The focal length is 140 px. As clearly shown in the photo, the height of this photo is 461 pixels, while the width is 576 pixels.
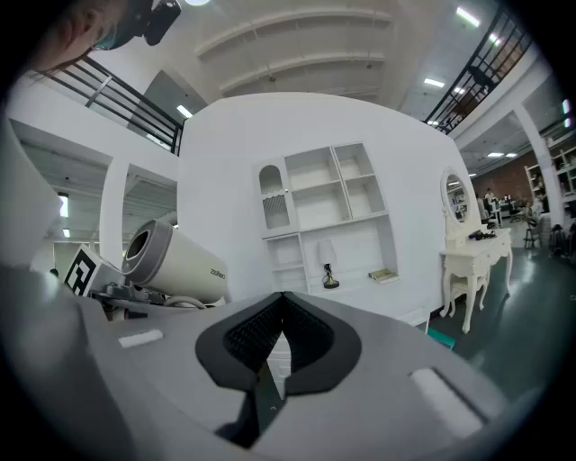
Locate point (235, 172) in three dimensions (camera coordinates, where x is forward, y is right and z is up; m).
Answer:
(1.403, -0.577, 0.626)

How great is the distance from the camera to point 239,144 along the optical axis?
1.424 metres

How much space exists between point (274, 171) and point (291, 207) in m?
0.339

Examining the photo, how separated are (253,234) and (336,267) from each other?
83.6 centimetres

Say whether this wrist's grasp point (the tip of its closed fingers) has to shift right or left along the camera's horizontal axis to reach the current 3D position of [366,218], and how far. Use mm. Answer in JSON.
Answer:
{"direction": "right", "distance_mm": 587}

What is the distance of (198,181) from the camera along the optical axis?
5.029ft

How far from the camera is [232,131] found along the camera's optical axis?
1.473 m

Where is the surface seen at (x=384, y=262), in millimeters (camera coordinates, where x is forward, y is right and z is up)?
(1037, 864, -301)

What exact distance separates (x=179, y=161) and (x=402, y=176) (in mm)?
2910

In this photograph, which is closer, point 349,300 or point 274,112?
point 349,300

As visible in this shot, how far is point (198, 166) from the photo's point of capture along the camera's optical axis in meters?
1.557

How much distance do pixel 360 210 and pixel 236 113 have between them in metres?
2.009

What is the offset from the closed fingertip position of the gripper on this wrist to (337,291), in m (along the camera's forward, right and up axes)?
(0.827, 0.381, -0.417)

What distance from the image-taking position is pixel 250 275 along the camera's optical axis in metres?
1.279

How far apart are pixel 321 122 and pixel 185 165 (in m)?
1.923

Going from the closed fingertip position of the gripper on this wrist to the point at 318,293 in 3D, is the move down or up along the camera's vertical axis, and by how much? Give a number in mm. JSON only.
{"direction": "down", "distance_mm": 442}

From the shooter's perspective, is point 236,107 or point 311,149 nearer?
point 311,149

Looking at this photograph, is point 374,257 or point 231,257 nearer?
point 374,257

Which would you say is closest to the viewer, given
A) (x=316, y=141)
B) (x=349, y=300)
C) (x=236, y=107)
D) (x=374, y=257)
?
(x=349, y=300)

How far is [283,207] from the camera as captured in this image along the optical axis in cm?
102.4

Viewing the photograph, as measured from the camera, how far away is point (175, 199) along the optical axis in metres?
2.045

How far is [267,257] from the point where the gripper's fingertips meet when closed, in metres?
0.949

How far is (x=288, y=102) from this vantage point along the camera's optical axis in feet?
4.389

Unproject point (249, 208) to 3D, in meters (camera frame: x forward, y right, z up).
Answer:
(1.328, -0.374, 0.202)

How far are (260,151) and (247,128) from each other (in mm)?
458

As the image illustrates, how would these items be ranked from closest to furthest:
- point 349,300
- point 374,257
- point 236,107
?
point 349,300 < point 374,257 < point 236,107

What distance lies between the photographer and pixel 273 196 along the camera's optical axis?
1.040 meters
